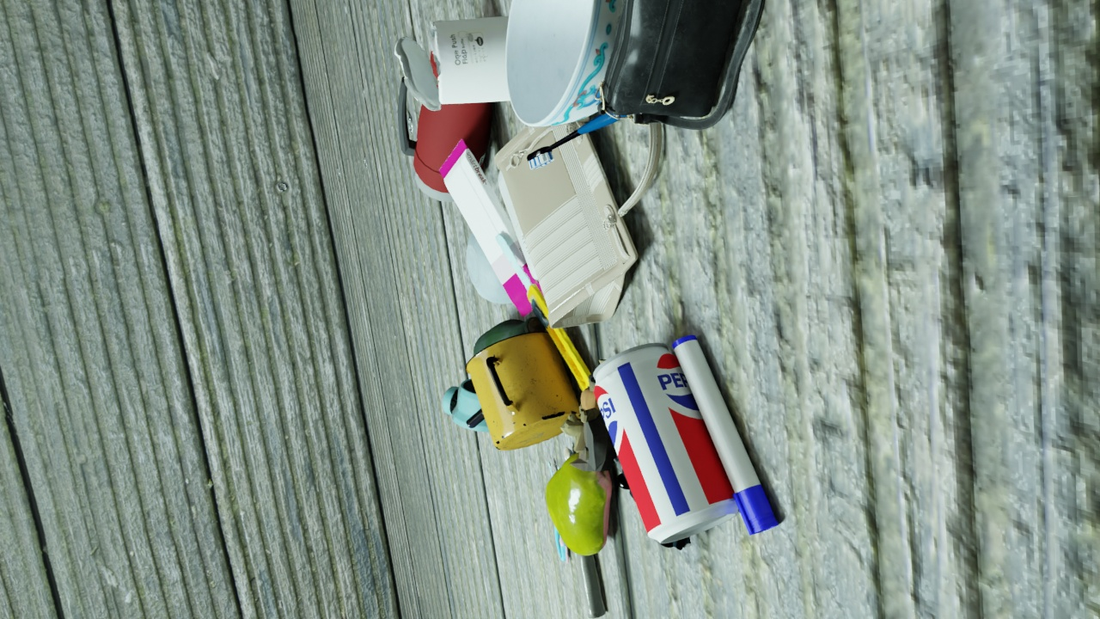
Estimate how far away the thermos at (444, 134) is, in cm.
89.7
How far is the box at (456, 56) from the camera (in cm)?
73.6
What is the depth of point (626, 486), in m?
0.629
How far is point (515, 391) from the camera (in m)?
0.761
